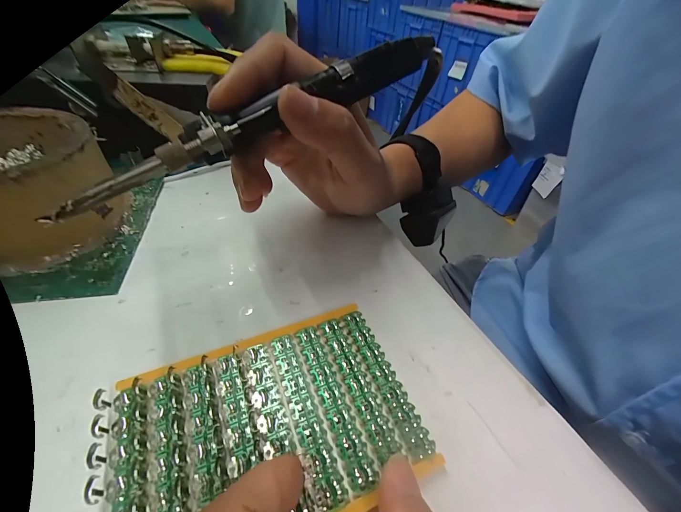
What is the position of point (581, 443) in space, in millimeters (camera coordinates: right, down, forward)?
(108, 84, 130)

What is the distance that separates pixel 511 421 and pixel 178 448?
147 millimetres

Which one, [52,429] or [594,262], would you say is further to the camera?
[594,262]

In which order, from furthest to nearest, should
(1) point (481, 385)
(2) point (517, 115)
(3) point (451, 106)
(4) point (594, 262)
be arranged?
1. (3) point (451, 106)
2. (2) point (517, 115)
3. (4) point (594, 262)
4. (1) point (481, 385)

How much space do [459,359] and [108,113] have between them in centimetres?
32.2

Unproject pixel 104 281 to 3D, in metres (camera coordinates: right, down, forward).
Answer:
(-0.143, 0.015, 0.177)

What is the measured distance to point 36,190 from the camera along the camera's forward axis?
0.16 meters

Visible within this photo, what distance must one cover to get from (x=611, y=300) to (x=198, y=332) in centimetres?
24.8

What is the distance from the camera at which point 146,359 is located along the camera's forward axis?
14.6cm

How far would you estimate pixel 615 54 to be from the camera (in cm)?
16.5

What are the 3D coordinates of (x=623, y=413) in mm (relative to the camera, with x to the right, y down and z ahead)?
(170, 94, 175)

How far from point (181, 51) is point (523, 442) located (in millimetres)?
381

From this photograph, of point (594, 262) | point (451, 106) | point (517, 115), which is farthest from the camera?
point (451, 106)

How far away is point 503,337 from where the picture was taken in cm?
30.8

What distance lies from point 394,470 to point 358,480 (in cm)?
1.6

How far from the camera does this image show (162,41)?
25.6 cm

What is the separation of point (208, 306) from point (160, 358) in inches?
1.38

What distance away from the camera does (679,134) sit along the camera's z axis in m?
0.15

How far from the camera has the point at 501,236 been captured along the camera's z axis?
175.0 cm

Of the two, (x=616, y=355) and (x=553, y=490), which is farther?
(x=616, y=355)

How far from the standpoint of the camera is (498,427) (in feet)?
0.44

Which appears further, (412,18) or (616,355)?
(412,18)

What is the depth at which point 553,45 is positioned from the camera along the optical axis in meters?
0.21
